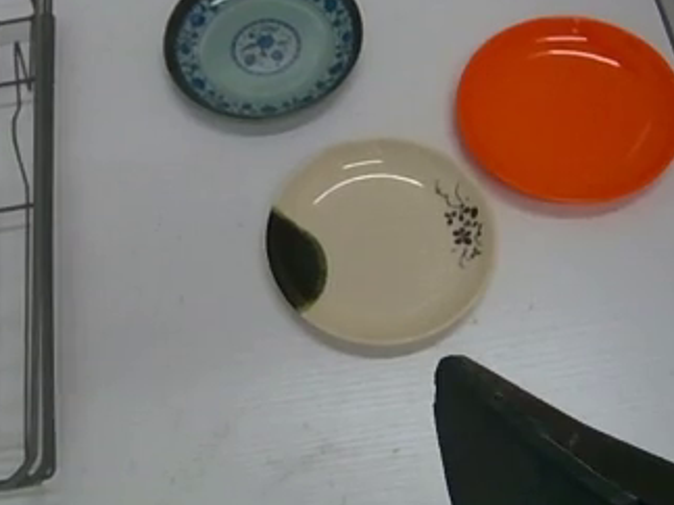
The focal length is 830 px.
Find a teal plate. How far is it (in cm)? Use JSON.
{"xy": [263, 36], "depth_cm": 63.3}
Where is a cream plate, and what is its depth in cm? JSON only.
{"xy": [378, 232], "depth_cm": 56.0}
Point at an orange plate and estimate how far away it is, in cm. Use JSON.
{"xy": [568, 107], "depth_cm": 57.4}
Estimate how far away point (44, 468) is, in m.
0.52
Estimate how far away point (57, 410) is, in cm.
54.2
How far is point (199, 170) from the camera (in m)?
0.60
